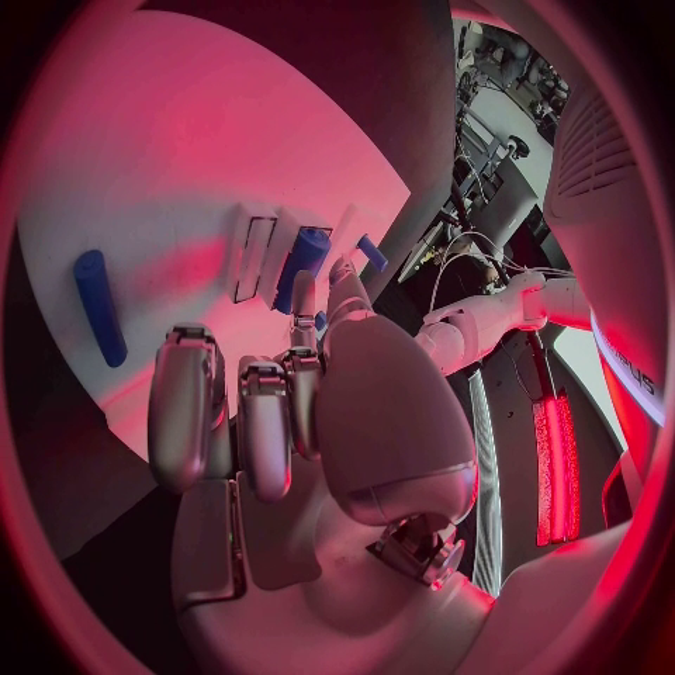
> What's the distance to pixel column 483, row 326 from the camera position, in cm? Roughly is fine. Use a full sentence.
Pixel column 483, row 326 lies at roughly 33 cm from the camera.
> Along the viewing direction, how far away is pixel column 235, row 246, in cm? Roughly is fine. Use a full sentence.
The depth of pixel column 235, row 246 is 10 cm.
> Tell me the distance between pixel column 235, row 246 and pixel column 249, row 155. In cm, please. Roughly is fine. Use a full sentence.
The distance separating pixel column 235, row 246 and pixel column 249, row 155 is roughly 4 cm.
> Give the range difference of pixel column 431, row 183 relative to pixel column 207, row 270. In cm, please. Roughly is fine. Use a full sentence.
In this image, pixel column 431, row 183 is behind pixel column 207, row 270 by roughly 21 cm.
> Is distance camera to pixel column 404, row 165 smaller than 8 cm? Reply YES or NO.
NO
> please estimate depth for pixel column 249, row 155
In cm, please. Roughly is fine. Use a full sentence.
Pixel column 249, row 155 is at a depth of 7 cm.
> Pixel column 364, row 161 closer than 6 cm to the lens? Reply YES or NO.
NO
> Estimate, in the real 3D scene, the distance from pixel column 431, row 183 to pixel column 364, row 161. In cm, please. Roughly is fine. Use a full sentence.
The distance separating pixel column 431, row 183 and pixel column 364, row 161 is roughly 27 cm.
